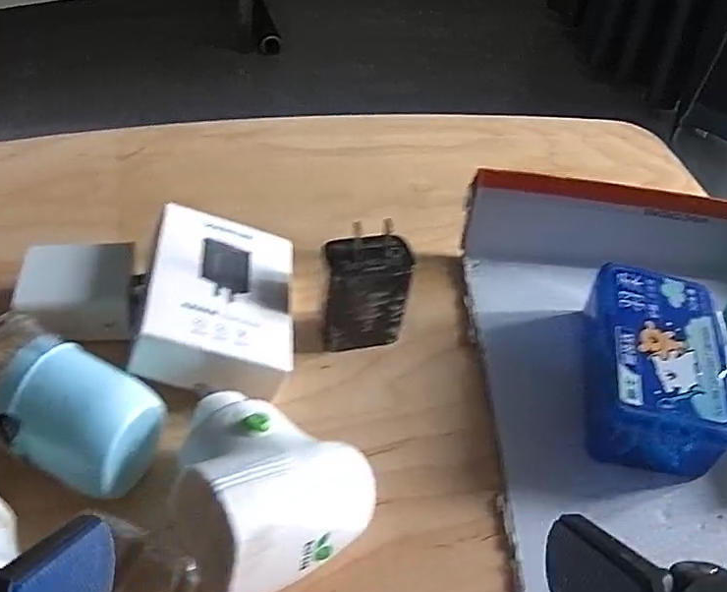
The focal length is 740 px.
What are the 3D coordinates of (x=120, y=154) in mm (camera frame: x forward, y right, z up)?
(396, -137, 82)

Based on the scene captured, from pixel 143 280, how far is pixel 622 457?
20.9cm

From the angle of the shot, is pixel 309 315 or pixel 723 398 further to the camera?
pixel 309 315

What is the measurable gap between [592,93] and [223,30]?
71.8cm

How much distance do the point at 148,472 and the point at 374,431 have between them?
0.288 feet

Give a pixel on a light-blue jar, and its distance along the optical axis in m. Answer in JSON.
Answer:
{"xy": [67, 404], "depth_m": 0.224}

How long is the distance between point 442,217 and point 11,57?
46.30 inches

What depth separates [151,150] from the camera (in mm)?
402

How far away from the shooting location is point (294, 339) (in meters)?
0.311

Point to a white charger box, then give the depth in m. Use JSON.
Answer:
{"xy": [214, 301], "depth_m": 0.274}

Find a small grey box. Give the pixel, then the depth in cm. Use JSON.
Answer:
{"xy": [72, 291], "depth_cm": 28.3}

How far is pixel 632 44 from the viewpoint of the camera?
1.303 meters

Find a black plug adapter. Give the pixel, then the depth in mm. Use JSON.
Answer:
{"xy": [368, 293], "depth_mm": 289}

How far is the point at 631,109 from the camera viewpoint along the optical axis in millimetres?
1314

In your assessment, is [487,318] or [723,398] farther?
[487,318]

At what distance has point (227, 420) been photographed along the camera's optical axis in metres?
0.228

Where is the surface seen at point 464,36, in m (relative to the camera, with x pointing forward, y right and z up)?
(1.444, 0.209, 0.536)

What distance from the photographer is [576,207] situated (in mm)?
342

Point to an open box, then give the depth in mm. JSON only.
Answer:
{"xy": [671, 205], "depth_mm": 343}

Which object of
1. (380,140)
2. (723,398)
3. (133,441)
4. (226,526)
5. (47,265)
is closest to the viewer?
(226,526)

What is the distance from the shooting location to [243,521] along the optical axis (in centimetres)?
19.2

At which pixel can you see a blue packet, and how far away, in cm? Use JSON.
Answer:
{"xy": [661, 370], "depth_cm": 27.4}

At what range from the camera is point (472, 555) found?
247 millimetres
